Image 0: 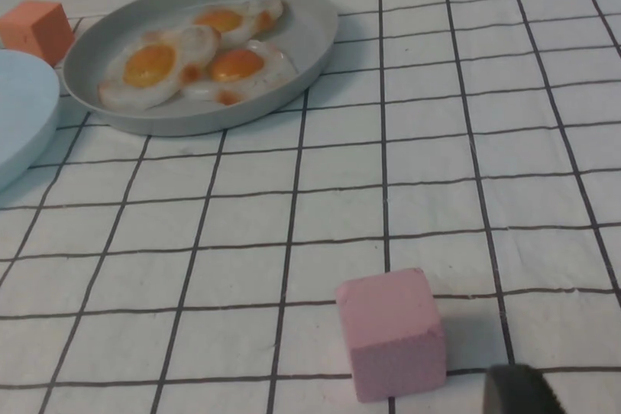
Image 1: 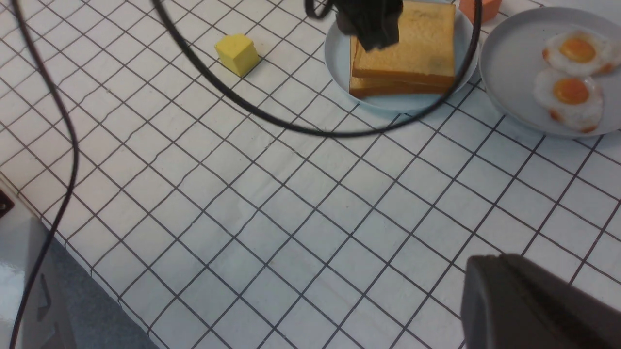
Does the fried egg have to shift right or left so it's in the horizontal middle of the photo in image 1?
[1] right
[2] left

[2]

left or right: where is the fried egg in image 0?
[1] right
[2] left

[2]

